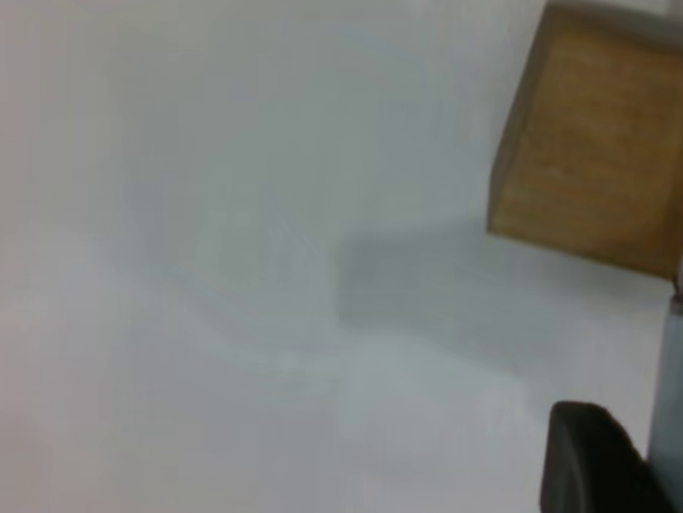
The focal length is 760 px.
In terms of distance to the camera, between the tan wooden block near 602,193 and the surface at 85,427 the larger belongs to the surface at 85,427.
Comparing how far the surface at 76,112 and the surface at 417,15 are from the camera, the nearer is the surface at 417,15.
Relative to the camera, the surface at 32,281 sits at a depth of 193 mm.
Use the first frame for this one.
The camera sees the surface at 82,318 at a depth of 195 mm.
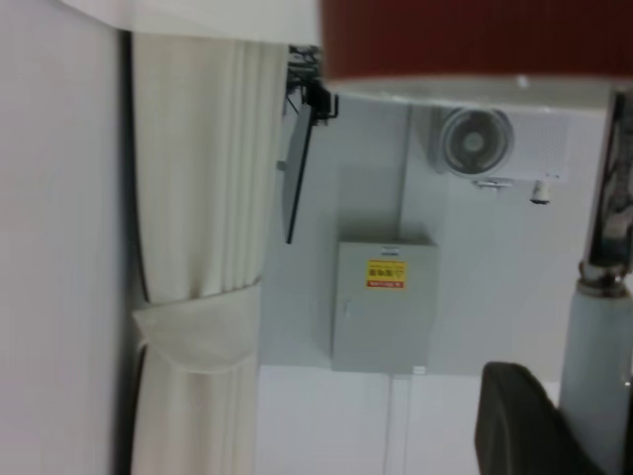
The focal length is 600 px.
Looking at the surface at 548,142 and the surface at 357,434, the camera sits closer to the surface at 548,142.
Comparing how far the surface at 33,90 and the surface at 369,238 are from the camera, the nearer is the surface at 33,90.
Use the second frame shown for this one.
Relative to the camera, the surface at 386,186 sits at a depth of 2930 mm.
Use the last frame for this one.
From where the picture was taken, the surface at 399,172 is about 2919 mm away.
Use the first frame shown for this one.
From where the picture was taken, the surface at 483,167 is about 159 mm away.
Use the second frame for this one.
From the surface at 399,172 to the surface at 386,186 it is 90 mm.
